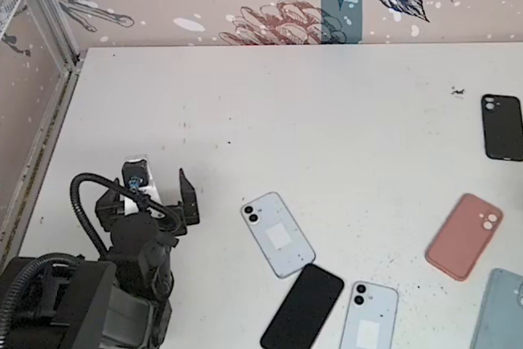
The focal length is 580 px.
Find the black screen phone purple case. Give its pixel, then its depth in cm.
(296, 326), 87.8 cm
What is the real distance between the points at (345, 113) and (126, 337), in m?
0.60
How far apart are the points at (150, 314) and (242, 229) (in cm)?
29.9
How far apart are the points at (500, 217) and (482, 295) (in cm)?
14.5
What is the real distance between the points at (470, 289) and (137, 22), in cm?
83.3
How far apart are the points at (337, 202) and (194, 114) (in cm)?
32.7
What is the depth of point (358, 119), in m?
1.12
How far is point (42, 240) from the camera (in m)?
0.98
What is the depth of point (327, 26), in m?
1.24
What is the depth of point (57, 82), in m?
1.26
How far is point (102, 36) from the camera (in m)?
1.25
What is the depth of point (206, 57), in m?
1.25
